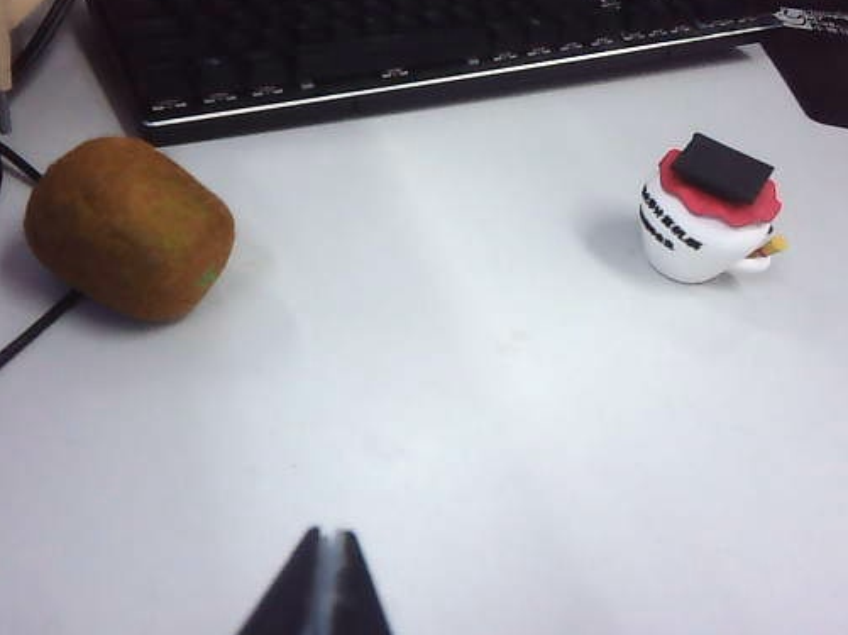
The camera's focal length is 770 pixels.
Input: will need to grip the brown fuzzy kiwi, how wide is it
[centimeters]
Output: 7 cm
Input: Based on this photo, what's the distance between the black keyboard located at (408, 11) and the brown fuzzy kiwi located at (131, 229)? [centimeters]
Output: 23 cm
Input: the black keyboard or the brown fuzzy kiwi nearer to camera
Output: the brown fuzzy kiwi
